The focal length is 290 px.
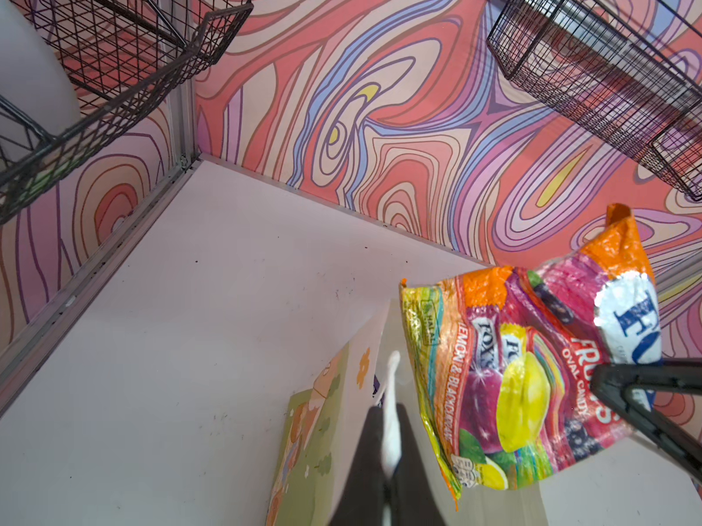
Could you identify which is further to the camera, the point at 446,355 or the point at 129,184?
the point at 129,184

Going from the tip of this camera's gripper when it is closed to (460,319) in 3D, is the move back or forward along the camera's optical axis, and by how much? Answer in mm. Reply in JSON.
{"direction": "forward", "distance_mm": 50}

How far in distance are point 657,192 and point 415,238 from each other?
0.538 metres

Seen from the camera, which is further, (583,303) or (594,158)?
(594,158)

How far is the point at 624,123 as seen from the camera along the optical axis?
1.517ft

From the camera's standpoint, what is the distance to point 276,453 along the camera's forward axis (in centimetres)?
37.2

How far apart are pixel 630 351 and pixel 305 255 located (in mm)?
481

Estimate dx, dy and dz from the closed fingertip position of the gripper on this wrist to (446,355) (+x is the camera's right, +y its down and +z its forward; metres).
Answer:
(0.038, -0.007, 0.046)

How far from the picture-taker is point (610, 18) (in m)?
0.398

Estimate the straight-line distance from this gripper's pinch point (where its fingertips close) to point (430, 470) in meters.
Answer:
0.148

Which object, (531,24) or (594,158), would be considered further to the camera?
(594,158)

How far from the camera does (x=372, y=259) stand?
612 mm

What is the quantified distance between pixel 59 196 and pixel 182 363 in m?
0.242

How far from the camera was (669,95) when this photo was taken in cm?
42.0

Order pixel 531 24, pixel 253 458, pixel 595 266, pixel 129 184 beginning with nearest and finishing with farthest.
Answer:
pixel 595 266 → pixel 253 458 → pixel 531 24 → pixel 129 184

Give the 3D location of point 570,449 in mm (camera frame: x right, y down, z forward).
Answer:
(128, 102, 160)

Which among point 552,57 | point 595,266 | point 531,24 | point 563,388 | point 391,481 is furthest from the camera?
point 552,57

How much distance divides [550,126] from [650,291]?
1.711 ft

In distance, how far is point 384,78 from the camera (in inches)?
20.14

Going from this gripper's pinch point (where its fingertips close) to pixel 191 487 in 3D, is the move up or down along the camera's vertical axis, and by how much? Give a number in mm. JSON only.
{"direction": "down", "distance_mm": 172}

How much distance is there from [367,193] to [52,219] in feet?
1.635

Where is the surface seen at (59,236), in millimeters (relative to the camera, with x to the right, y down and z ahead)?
(-372, -32, 419)

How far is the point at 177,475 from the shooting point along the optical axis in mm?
336

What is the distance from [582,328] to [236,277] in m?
0.458

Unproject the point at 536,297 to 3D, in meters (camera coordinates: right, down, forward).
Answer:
(0.099, 0.017, 0.148)

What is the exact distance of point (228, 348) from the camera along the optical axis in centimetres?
42.4

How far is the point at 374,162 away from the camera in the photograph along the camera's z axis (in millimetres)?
621
